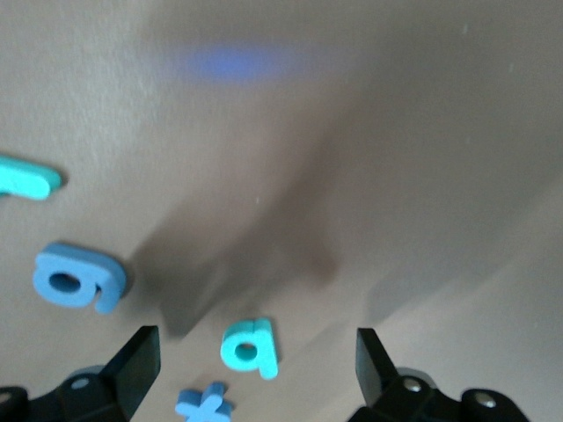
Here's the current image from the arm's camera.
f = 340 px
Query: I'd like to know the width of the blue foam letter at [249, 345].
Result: 25 millimeters.
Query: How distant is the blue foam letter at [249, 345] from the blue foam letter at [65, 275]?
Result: 86 millimeters.
